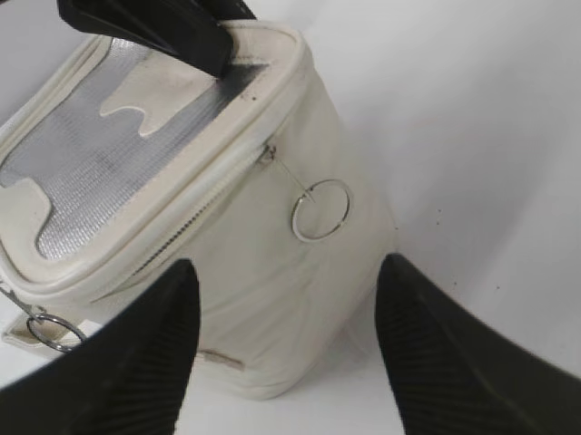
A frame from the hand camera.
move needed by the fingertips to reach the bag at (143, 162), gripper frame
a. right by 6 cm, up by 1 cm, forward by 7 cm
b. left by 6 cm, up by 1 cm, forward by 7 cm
b
